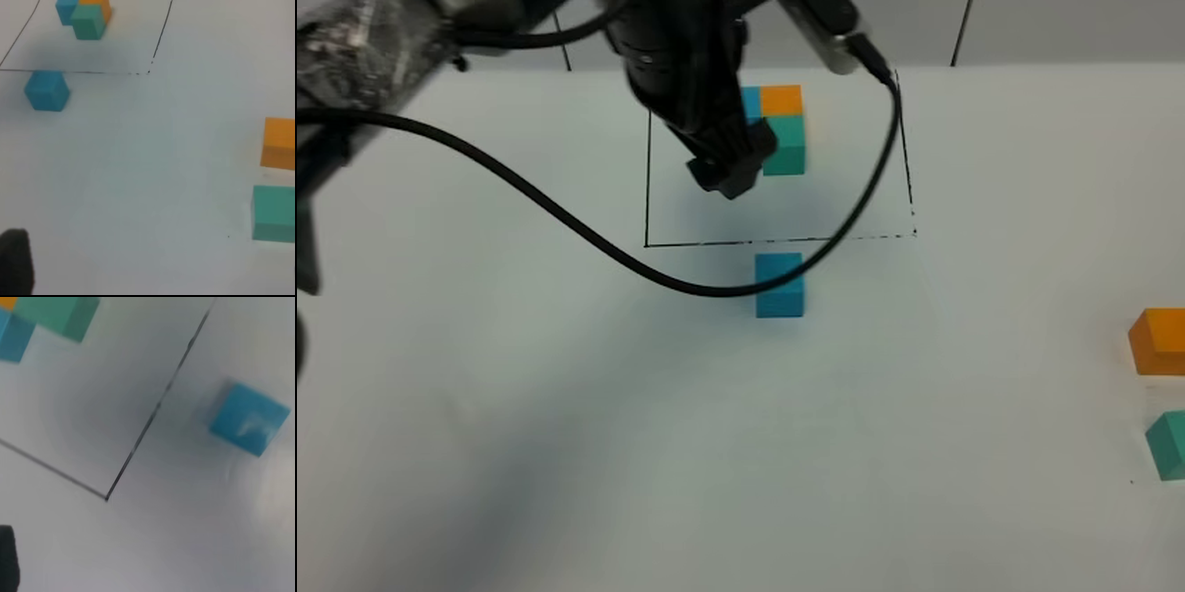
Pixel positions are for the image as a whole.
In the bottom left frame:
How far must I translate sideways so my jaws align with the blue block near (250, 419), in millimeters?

Maybe 63 millimeters to the right.

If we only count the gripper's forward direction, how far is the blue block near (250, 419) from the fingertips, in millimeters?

About 138 millimeters.

